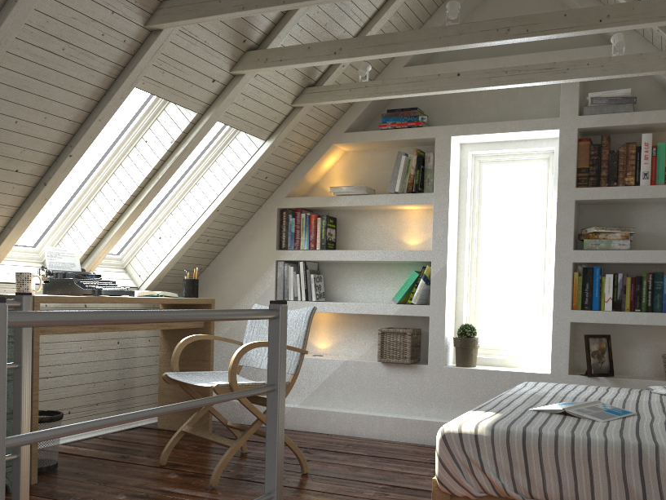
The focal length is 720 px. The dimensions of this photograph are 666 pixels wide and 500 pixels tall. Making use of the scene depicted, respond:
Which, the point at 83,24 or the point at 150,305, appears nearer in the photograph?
the point at 83,24

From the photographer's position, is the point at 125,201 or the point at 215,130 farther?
the point at 215,130

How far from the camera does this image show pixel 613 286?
12.4 ft

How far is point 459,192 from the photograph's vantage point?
4.33 metres

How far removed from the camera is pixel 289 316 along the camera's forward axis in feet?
11.6

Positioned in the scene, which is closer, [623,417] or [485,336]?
[623,417]

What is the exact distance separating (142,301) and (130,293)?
0.26 feet

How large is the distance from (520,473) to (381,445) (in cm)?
200

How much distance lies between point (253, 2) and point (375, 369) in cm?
230

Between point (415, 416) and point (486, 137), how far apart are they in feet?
5.46

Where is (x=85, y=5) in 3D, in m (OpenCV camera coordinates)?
(-0.88, -0.87, 2.68)

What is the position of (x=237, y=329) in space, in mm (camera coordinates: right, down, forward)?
(-626, 525, 4695)

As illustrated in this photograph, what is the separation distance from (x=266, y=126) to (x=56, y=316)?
3079mm

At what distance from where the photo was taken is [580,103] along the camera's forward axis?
13.0 ft

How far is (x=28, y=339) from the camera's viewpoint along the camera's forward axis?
1983 millimetres

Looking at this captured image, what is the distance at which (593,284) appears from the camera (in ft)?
12.5

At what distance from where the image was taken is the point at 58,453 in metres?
3.29

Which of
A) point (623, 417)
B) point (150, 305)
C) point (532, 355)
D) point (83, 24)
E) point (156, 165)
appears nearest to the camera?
point (623, 417)

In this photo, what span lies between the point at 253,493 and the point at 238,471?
1.19 ft

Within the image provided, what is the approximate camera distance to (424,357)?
4349 mm

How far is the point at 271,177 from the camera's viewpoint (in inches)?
176

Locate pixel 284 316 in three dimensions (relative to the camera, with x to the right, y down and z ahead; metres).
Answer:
(-0.11, 0.15, 1.64)

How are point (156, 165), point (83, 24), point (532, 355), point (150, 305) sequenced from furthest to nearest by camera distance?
point (150, 305)
point (532, 355)
point (156, 165)
point (83, 24)
